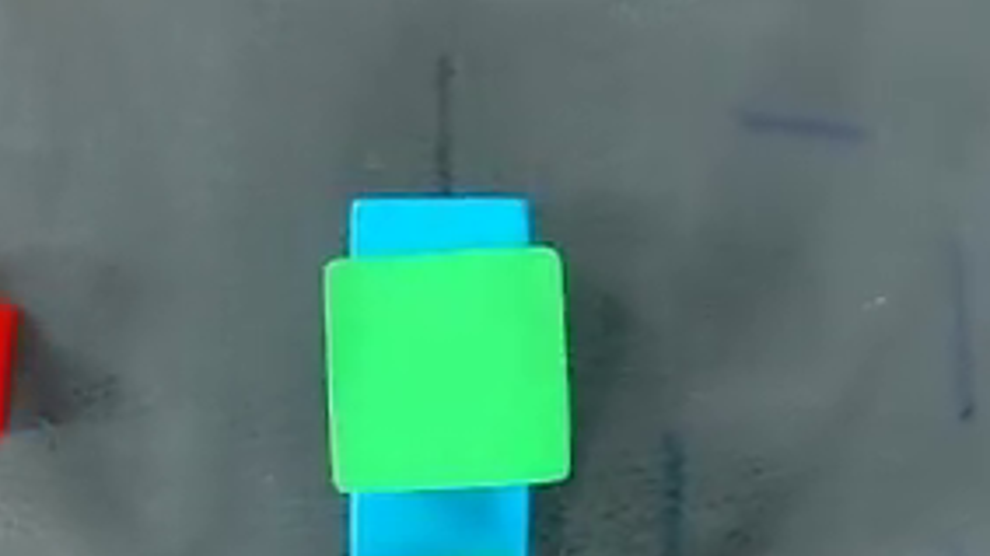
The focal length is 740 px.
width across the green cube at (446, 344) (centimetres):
2.9
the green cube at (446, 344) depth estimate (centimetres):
9.0
